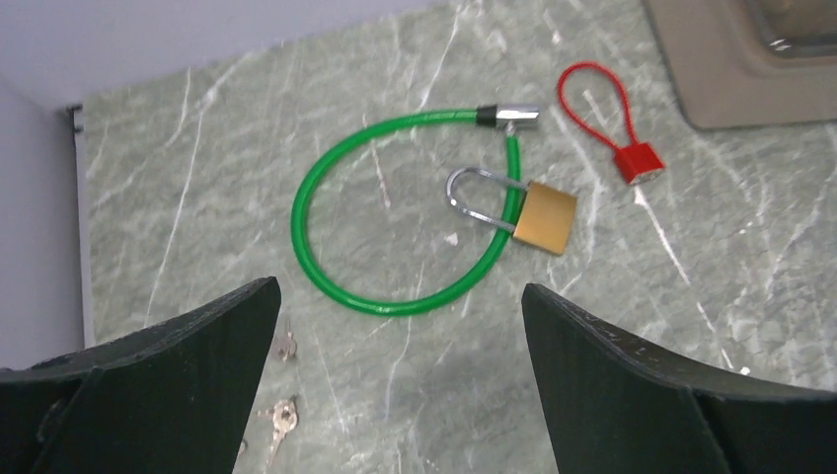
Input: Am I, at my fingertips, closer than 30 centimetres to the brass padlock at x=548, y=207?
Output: yes
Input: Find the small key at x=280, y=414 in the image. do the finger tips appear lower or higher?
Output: higher
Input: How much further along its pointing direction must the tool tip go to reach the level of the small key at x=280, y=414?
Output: 2.4 centimetres
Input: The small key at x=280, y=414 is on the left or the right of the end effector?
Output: left
